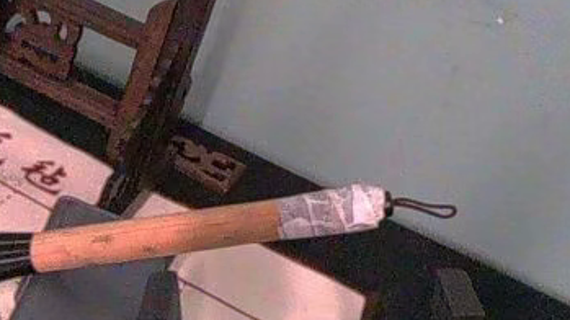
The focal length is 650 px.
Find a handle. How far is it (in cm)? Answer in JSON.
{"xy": [345, 209], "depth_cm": 20.0}
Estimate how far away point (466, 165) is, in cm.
42.5
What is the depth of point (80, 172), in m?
0.366
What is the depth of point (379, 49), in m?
0.413
